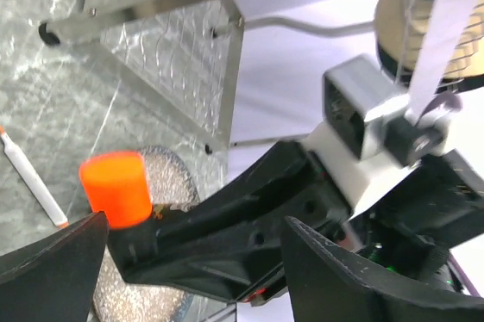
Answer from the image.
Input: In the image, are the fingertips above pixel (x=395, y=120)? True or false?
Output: False
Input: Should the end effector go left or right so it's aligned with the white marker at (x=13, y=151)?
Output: left
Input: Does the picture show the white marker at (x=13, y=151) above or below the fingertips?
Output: Above
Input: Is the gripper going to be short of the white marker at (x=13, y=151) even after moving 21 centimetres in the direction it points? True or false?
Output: False
